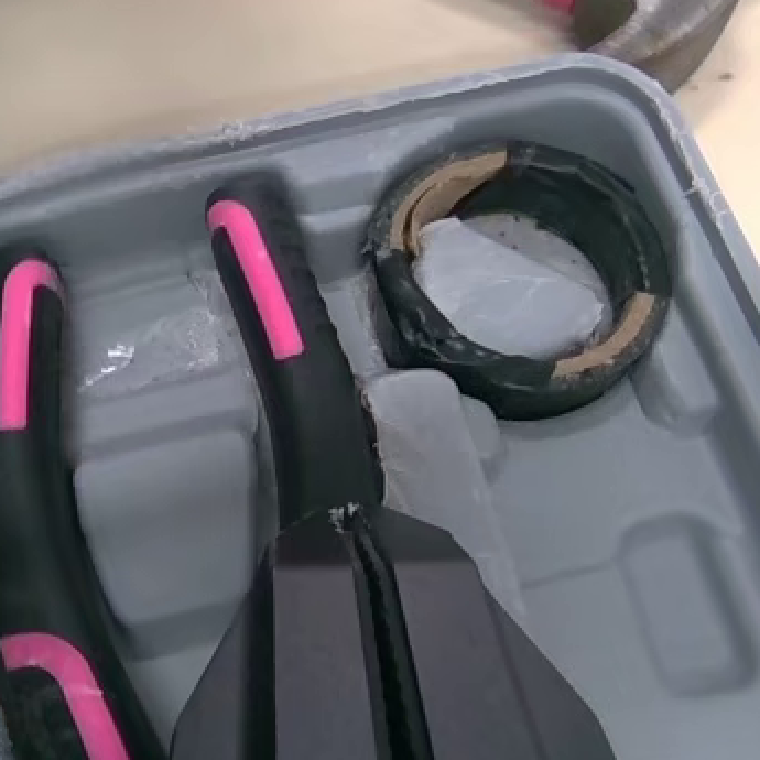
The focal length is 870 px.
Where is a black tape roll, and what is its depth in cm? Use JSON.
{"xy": [573, 197], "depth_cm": 13.5}
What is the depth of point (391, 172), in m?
0.136
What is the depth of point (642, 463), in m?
0.121
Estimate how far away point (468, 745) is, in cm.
6.1
